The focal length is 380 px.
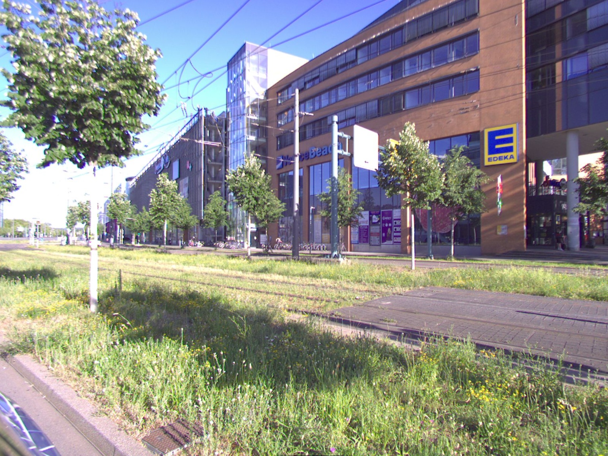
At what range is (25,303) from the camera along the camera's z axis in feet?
25.2

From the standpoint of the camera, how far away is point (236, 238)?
2279 inches

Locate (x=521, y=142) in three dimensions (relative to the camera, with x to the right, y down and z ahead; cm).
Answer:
(1713, -656, 2932)

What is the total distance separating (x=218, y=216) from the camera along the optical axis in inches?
1854

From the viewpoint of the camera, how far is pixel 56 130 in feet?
20.6

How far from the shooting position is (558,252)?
27649 millimetres

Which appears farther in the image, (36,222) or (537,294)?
(36,222)

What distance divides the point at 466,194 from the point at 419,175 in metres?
10.7

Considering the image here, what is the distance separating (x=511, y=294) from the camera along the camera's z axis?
10.6 meters

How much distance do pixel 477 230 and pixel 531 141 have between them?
900 cm

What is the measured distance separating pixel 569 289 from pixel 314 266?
10960 millimetres

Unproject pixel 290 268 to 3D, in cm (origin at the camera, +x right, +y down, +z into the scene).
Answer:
(-62, 188, 1838)

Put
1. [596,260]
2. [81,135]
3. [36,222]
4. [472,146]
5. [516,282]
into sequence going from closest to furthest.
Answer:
[81,135]
[516,282]
[596,260]
[472,146]
[36,222]

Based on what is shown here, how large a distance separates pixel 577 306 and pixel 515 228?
23391mm

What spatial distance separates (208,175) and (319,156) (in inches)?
1076

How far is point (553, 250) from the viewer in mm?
28599

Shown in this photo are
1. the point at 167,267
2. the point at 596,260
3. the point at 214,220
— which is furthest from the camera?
the point at 214,220

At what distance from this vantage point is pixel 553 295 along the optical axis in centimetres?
1017

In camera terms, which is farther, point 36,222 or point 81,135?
point 36,222

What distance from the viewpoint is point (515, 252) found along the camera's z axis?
29.2 m

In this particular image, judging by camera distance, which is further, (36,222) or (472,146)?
(36,222)

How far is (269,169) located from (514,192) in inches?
1378

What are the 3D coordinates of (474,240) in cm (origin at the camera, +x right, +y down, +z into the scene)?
(1657, 120, 3628)
